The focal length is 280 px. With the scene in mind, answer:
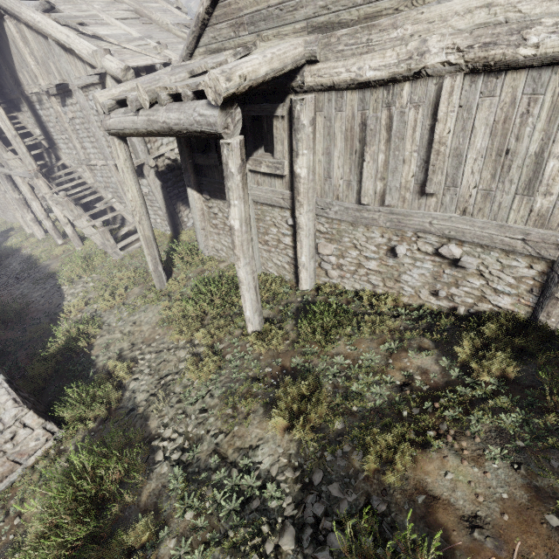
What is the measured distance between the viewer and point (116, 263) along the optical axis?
40.6 feet

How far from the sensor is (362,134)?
5.25 meters

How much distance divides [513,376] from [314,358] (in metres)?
3.12

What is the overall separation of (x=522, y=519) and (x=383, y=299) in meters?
4.02

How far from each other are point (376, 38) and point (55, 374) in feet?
35.1

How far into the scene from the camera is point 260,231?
8297 mm

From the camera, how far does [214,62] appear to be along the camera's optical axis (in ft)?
20.6

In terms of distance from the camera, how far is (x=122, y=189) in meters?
12.9

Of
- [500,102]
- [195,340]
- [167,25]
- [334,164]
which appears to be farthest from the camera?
[167,25]

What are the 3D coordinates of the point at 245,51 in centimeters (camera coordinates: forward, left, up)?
(545, 66, 445)

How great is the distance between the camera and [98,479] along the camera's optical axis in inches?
172

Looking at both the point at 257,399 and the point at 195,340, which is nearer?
the point at 257,399

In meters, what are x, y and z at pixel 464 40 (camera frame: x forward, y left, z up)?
(3.73, -2.47, 3.19)

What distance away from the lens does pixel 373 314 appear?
6293mm

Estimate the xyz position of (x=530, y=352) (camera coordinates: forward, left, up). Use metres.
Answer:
(4.30, -3.87, -1.12)

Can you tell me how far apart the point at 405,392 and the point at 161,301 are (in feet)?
24.6

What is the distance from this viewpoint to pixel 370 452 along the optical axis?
3.82 m

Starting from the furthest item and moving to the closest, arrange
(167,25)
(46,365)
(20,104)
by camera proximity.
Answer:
(20,104) > (167,25) > (46,365)

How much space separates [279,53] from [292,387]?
590 centimetres

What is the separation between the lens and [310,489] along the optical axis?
12.2ft

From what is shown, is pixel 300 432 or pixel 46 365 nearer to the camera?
pixel 300 432

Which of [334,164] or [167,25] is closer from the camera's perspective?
[334,164]

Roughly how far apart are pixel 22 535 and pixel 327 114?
9.06 m
